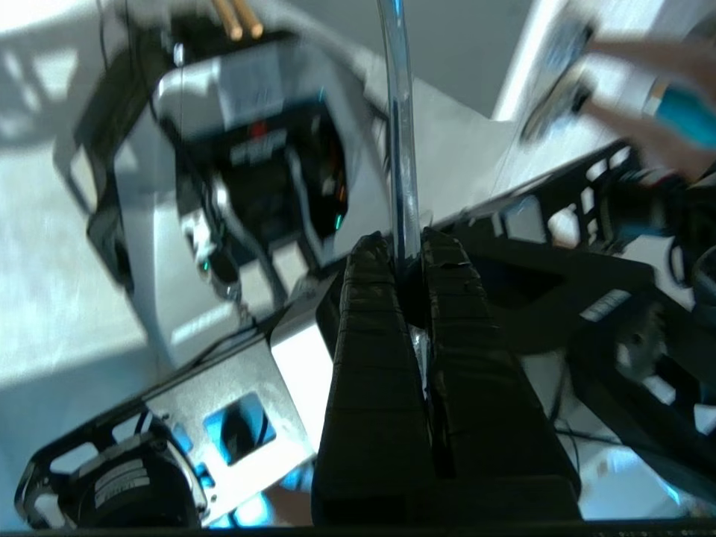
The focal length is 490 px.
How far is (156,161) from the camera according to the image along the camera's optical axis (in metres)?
0.687

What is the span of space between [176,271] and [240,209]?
0.155m

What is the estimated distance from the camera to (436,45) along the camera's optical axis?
0.288 metres

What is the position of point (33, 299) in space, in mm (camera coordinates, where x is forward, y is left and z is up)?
(964, 651, -63)

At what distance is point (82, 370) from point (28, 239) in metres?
0.378

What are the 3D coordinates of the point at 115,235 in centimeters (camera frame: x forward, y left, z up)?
(76.2, 38.3, 5.2)

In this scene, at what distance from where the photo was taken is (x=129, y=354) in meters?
1.189

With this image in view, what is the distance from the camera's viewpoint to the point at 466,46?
0.271 meters

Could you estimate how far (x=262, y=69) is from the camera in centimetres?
70.7

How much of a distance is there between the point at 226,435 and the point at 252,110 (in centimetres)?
49.3

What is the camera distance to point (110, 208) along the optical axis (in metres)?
0.718

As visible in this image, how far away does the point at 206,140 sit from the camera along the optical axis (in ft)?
2.384

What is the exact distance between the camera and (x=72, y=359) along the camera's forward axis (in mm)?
1096

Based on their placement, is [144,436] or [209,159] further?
[209,159]

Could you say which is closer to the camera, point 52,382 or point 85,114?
point 85,114

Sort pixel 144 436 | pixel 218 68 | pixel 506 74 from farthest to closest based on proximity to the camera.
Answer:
pixel 218 68
pixel 144 436
pixel 506 74

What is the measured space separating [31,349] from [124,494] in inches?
33.01

